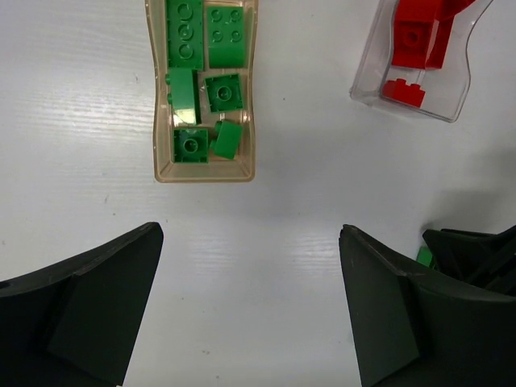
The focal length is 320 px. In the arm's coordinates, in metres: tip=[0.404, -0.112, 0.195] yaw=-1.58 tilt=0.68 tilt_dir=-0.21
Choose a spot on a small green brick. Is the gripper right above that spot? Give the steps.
Small green brick: at (224, 147)
Spot straight below the gripper: (224, 175)
Offset right in the picture: about -0.001 m
Offset up in the picture: about 0.030 m
Picture right, in the arm's axes = (cos(yaw), sin(yaw)) = (cos(-1.58), sin(-1.58)) = (-0.009, -1.000)
Picture up, in the arm's axes = (-sin(yaw), cos(yaw)) = (1.000, -0.009)
Move = offset right * picture right + offset up * picture up = -0.001 * (-0.009, -1.000) + 0.030 * (1.000, -0.009) = (0.030, 0.001) m
New position = tip + move = (0.404, -0.112) + (0.030, 0.001) = (0.434, -0.111) m
Distance to move = sqrt(0.030^2 + 0.001^2) = 0.030 m
Lined up (within 0.02 m)? 0.030 >= 0.02, so no
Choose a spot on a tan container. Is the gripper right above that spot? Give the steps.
Tan container: at (239, 169)
Spot straight below the gripper: (224, 175)
Offset right in the picture: about 0.011 m
Offset up in the picture: about 0.011 m
Picture right, in the arm's axes = (cos(yaw), sin(yaw)) = (cos(-1.58), sin(-1.58)) = (-0.009, -1.000)
Picture up, in the arm's axes = (-sin(yaw), cos(yaw)) = (1.000, -0.009)
Move = offset right * picture right + offset up * picture up = 0.011 * (-0.009, -1.000) + 0.011 * (1.000, -0.009) = (0.011, -0.011) m
New position = tip + move = (0.404, -0.112) + (0.011, -0.011) = (0.415, -0.123) m
Distance to move = sqrt(0.011^2 + (-0.011)^2) = 0.016 m
Lined up (within 0.02 m)? 0.016 < 0.02, so yes
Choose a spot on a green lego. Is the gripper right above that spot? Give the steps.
Green lego: at (226, 28)
Spot straight below the gripper: (224, 175)
Offset right in the picture: about 0.002 m
Offset up in the picture: about 0.130 m
Picture right, in the arm's axes = (cos(yaw), sin(yaw)) = (cos(-1.58), sin(-1.58)) = (-0.009, -1.000)
Picture up, in the arm's axes = (-sin(yaw), cos(yaw)) = (1.000, -0.009)
Move = offset right * picture right + offset up * picture up = 0.002 * (-0.009, -1.000) + 0.130 * (1.000, -0.009) = (0.130, -0.003) m
New position = tip + move = (0.404, -0.112) + (0.130, -0.003) = (0.534, -0.115) m
Distance to move = sqrt(0.130^2 + (-0.003)^2) = 0.130 m
Lined up (within 0.02 m)? 0.130 >= 0.02, so no
